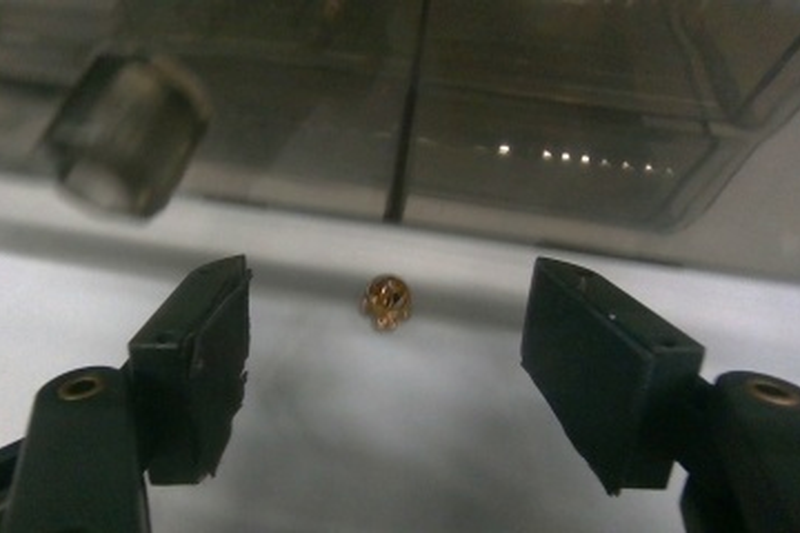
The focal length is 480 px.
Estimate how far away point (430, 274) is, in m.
0.134
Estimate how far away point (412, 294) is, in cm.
13.0
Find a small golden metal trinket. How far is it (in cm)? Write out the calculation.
Pixel: (385, 303)
Edge pixels: (386, 274), (386, 332)
Apparent size = 332 - 274 = 58 px
Actual size: about 1.5 cm
Depth = focal length * actual size / apparent size = 480 * 1.5 / 58 = 12.4 cm
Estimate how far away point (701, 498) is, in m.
0.060
